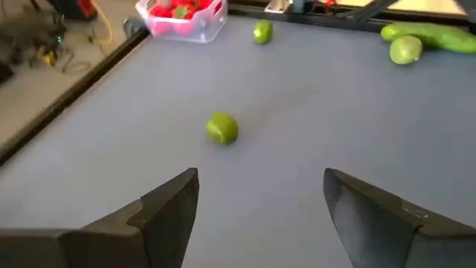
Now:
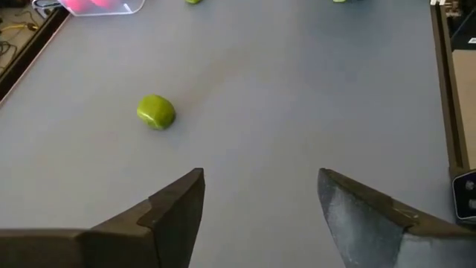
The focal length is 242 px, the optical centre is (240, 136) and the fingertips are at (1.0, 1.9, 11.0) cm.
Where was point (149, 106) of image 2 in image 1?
[220, 121]
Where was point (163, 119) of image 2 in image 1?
[229, 135]
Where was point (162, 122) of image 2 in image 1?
[227, 138]
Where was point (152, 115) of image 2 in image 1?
[221, 129]
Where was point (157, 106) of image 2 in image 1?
[226, 123]
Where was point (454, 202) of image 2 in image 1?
out of view
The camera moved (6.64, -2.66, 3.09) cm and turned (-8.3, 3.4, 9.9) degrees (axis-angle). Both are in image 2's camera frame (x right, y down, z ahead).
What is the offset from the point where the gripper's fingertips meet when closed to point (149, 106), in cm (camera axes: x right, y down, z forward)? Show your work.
In image 1: (220, 121)
Lens distortion: small
With the camera's turn undone = (220, 121) rotated by (8.3, -3.4, -9.9) degrees = (200, 90)
Parallax in x = 200 − 149 = 51 px
Pixels from centre = 200 − 240 = -40 px
Depth = (focal length × move right − pixels from centre × move ahead) / parallax = (242 × 6.64 − (-40) × 3.09) / 51 = (1606.88 − (-123.6)) / 51 = 1730.48 / 51 = 33.9 cm
Right of the camera = (x − centre x) × depth / focal length = (149 − 240) × 33.9 / 242 = -12.7 cm
Down from the camera = (y − centre y) × depth / focal length = (106 − 136) × 33.9 / 242 = -4.2 cm
From the fingertips = (right, down, depth) − fingertips = (-12.7, -4.2, 33.9) − (1.0, 1.9, 11.0) = (-13.7, -6.1, 22.9) cm
If I closed now, would that point be between the fingertips? no
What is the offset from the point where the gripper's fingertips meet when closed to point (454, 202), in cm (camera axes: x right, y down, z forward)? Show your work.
In image 1: out of view, so can't triangulate
Depth by eye ≈ 24.3 cm
Right of the camera ≈ 21.9 cm
Down from the camera ≈ 6.7 cm
From the fingertips = (right, down, depth) − fingertips = (21.9, 6.7, 24.3) − (1.0, 1.9, 11.0) = (20.9, 4.8, 13.3) cm
If I closed now, would that point be between the fingertips? no
